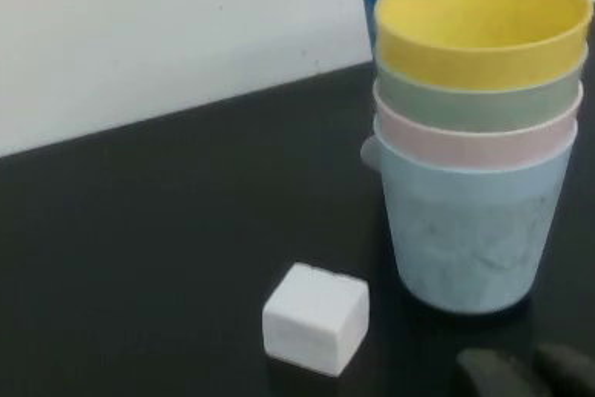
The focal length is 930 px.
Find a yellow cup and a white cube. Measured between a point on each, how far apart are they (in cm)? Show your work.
Yellow cup: pixel (456, 28), depth ≈ 40.5 cm
White cube: pixel (316, 314), depth ≈ 39.2 cm
Offset in the image plane ≈ 13.7 cm
Depth offset = 40.5 - 39.2 = 1.3 cm
Total distance = √(offset in the image plane² + depth offset²) = √(13.7² + 1.3²) = 13.8 cm
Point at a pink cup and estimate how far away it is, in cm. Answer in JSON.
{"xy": [486, 150], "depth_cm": 37.0}
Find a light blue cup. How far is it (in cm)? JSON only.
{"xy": [470, 230], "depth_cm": 40.0}
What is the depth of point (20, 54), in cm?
57.5
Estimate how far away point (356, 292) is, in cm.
40.1
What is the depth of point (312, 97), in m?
0.634
